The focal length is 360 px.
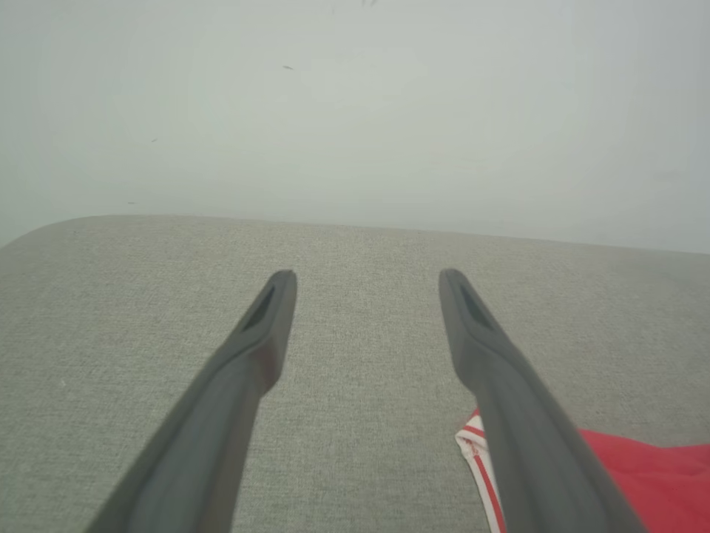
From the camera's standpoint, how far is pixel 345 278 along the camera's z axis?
34.9 centimetres

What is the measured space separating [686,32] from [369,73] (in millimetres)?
462

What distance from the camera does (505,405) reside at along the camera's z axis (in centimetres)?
6.5

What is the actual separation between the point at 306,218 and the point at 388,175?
15.9cm

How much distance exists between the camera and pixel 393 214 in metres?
0.63

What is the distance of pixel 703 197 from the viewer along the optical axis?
59.0cm

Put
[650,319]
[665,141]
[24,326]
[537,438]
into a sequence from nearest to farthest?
1. [537,438]
2. [24,326]
3. [650,319]
4. [665,141]

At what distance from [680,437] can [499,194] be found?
45.0 cm

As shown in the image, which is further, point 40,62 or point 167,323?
point 40,62

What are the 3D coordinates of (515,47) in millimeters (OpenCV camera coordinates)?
(224, -307, 481)

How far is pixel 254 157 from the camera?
581 mm

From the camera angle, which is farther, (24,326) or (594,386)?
(24,326)

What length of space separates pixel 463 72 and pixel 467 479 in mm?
507

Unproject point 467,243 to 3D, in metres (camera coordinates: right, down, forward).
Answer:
(0.136, -0.029, 0.432)

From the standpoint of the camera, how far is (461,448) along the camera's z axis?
0.21m

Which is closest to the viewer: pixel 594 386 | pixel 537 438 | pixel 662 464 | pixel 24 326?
pixel 537 438

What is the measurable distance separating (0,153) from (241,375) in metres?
0.78

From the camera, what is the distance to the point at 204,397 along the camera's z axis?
6.9 cm

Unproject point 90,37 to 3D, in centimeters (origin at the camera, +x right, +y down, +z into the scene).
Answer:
(-36.2, -31.4, 49.4)

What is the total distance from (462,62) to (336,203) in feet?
0.94

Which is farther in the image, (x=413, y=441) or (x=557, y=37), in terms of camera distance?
(x=557, y=37)

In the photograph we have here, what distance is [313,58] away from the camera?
0.50m

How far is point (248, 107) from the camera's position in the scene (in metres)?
0.54
